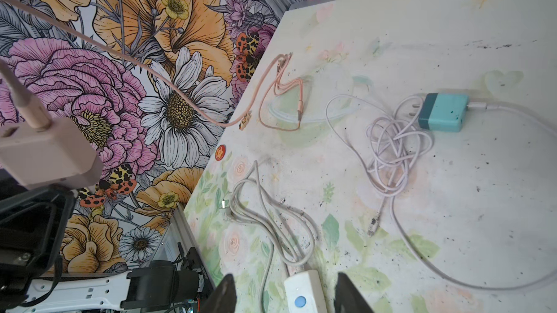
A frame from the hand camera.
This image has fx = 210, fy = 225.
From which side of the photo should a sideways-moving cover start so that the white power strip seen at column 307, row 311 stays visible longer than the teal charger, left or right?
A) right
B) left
A
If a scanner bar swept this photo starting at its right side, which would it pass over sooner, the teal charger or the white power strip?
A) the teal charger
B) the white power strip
A
